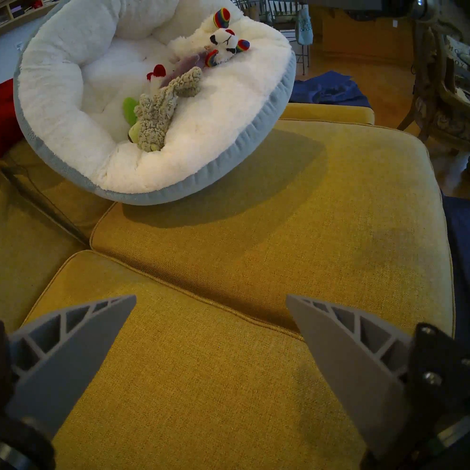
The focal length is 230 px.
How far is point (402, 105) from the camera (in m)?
2.02
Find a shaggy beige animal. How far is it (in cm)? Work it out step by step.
Position in the image: (162, 111)
Opposite edges: (137, 144), (182, 74)
Size in pixels = sqrt((182 - 137)^2 + (144 - 74)^2) = 83 px
Real size ≈ 12.3 cm
Distance from the camera = focal length * real size / size in pixels = 230 * 12.3 / 83 = 34.1 cm
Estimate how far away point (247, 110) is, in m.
0.33
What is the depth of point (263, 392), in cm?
23.7
